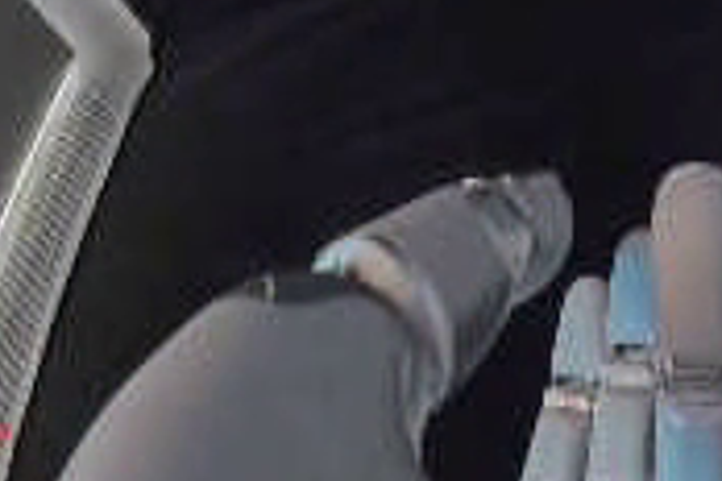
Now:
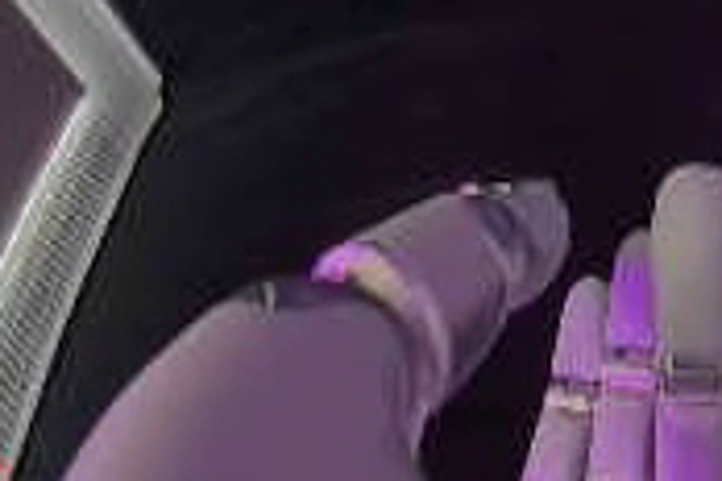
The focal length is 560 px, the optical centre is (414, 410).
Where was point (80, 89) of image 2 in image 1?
[70, 52]
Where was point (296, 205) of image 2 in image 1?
[291, 153]
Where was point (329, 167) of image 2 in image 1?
[323, 114]
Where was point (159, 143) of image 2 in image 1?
[152, 101]
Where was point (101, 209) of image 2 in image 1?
[96, 171]
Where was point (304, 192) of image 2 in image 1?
[299, 140]
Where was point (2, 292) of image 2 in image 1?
[0, 259]
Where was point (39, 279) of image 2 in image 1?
[36, 244]
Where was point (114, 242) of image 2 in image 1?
[110, 203]
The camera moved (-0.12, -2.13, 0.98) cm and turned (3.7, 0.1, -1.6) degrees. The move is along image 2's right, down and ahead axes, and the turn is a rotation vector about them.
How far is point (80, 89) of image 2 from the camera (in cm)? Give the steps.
Same point in image 1: (70, 52)
Lens distortion: too large to triangulate
Estimated depth ~ 141.1 cm
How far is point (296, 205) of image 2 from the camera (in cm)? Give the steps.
Same point in image 1: (291, 153)
Lens distortion: too large to triangulate
Estimated depth ~ 104.1 cm
